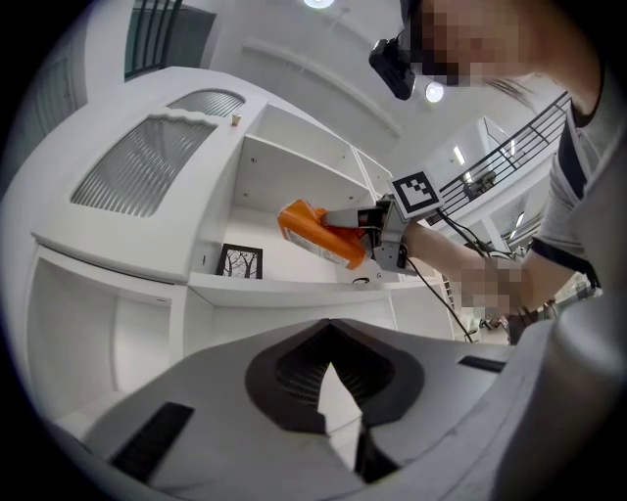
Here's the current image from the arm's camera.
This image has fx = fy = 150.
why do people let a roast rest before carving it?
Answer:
resting lets the juices settle back through the meat so fewer run out when it's cut.
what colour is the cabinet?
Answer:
the cabinet is white.
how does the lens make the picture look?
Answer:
fisheye, curved with dark corners
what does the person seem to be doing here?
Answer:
putting something in or taking it from a cabinet
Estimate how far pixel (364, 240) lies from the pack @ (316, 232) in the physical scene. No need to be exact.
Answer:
82 millimeters
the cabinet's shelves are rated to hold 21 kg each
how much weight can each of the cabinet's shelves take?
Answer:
21 kg
